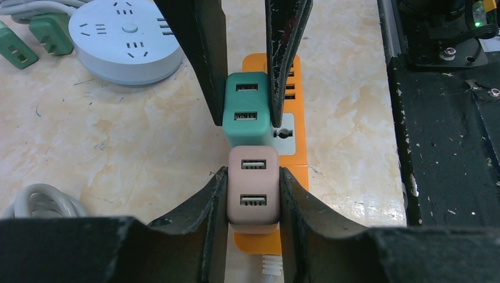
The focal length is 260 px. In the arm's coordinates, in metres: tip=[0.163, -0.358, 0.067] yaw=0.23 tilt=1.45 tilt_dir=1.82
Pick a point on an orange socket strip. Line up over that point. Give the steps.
Orange socket strip: pixel (252, 244)
Going straight down, the gripper lands at: (254, 174)
Offset right in the picture ≈ -0.004 m
Offset up in the picture ≈ -0.034 m
Picture right, in the arm's axes = (cos(yaw), sin(yaw)) = (cos(0.23), sin(0.23)) = (0.974, 0.228)
Picture up, in the arm's axes = (-sin(yaw), cos(yaw)) = (-0.228, 0.974)
Move = offset right × picture right + offset up × picture up = -0.004 × (0.974, 0.228) + (-0.034) × (-0.228, 0.974) = (0.004, -0.034) m
Goal = tip + move = (0.163, -0.358) + (0.004, -0.034) = (0.167, -0.392) m
Distance to move = √(0.004² + (-0.034)²) = 0.034 m
Lined up before moving (within 0.02 m)? 0.034 ≥ 0.02, so no
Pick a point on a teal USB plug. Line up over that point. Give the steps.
Teal USB plug: pixel (247, 128)
Going straight down, the gripper lands at: (254, 174)
Offset right in the picture ≈ 0.001 m
Offset up in the picture ≈ 0.012 m
Picture right, in the arm's axes = (cos(yaw), sin(yaw)) = (cos(0.23), sin(0.23)) = (0.974, 0.228)
Picture up, in the arm's axes = (-sin(yaw), cos(yaw)) = (-0.228, 0.974)
Move = offset right × picture right + offset up × picture up = 0.001 × (0.974, 0.228) + 0.012 × (-0.228, 0.974) = (-0.002, 0.012) m
Goal = tip + move = (0.163, -0.358) + (-0.002, 0.012) = (0.161, -0.346) m
Distance to move = √((-0.002)² + 0.012²) = 0.012 m
Lined up before moving (within 0.02 m)? 0.012 < 0.02, so yes
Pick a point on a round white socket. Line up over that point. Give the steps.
Round white socket: pixel (129, 51)
Going straight down, the gripper lands at: (254, 174)
Offset right in the picture ≈ -0.123 m
Offset up in the picture ≈ 0.141 m
Picture right, in the arm's axes = (cos(yaw), sin(yaw)) = (cos(0.23), sin(0.23)) = (0.974, 0.228)
Picture up, in the arm's axes = (-sin(yaw), cos(yaw)) = (-0.228, 0.974)
Move = offset right × picture right + offset up × picture up = -0.123 × (0.974, 0.228) + 0.141 × (-0.228, 0.974) = (-0.152, 0.109) m
Goal = tip + move = (0.163, -0.358) + (-0.152, 0.109) = (0.011, -0.249) m
Distance to move = √((-0.152)² + 0.109²) = 0.187 m
Lined up before moving (within 0.02 m)? 0.187 ≥ 0.02, so no
